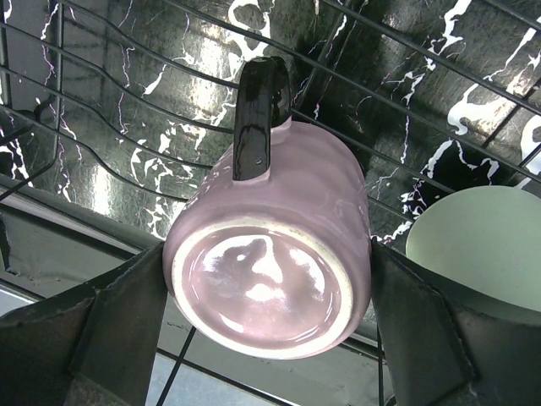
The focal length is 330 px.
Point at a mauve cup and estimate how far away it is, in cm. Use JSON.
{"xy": [267, 249], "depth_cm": 11.6}
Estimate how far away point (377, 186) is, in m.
0.212
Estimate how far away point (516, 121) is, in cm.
17.5
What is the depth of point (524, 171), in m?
0.185
